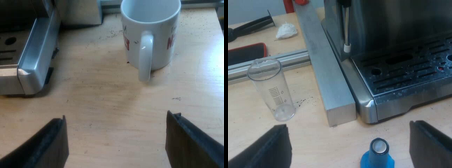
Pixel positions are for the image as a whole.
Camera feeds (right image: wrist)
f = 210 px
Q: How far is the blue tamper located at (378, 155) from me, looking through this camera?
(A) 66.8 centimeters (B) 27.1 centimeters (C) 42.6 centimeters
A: B
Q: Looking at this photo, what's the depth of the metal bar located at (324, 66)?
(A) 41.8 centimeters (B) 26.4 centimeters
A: A
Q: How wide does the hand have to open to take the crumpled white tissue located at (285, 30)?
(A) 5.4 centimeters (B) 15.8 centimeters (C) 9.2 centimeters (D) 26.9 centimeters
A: A
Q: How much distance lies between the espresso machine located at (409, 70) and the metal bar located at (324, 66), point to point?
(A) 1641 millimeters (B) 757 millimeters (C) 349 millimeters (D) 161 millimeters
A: D
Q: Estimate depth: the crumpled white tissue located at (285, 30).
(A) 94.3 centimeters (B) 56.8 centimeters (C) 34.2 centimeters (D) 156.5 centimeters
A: B
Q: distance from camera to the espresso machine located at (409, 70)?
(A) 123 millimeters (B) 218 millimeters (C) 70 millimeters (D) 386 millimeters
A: D
